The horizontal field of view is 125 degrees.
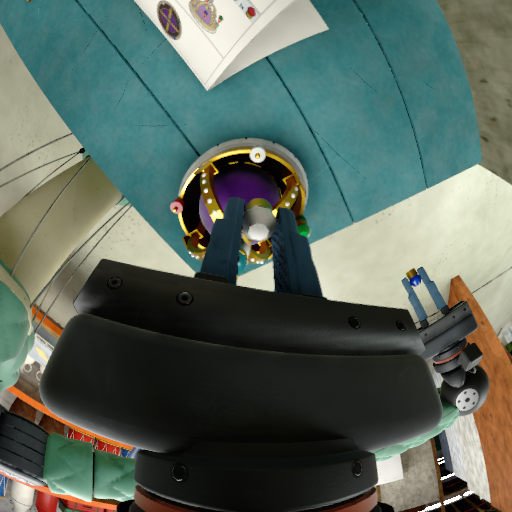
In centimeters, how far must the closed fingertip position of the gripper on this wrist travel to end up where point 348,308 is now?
9.5

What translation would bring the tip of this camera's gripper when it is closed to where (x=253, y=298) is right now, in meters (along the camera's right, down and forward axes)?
(-0.002, 0.038, -0.085)

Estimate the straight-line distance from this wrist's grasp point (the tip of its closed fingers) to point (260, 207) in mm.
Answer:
15

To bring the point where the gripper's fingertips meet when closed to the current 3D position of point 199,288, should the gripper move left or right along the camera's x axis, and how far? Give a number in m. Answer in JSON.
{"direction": "left", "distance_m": 0.017}

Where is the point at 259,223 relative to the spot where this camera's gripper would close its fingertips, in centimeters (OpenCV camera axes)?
(0.0, 0.8, -2.0)

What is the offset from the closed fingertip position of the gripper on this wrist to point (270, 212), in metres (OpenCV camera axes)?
(0.007, 0.001, -0.017)

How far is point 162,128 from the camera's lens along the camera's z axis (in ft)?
0.978

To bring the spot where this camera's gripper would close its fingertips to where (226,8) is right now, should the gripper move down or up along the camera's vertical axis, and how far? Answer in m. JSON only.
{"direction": "up", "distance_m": 0.173}

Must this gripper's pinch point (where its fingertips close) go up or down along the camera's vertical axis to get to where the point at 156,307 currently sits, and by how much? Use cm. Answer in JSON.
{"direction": "down", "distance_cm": 3.9}

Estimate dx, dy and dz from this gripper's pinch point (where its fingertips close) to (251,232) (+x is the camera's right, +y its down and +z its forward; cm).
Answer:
(-0.4, 1.2, -1.6)

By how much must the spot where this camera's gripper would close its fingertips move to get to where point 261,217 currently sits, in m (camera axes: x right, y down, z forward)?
(0.002, 0.004, -0.019)

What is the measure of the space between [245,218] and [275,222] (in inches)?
0.70

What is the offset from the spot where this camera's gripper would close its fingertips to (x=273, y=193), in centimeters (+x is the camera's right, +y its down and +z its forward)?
(2.2, -5.8, 15.7)

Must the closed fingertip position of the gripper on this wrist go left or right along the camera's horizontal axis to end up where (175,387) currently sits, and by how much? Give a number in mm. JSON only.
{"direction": "left", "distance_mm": 18}

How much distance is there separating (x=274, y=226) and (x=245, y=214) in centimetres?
1.8

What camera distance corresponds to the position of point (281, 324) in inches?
2.38

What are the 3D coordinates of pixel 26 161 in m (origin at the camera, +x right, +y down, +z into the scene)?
(-1.634, -0.673, 1.001)

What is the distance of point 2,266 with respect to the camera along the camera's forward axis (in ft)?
0.852

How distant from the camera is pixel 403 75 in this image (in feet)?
0.746

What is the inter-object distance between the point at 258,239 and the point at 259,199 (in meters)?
0.029
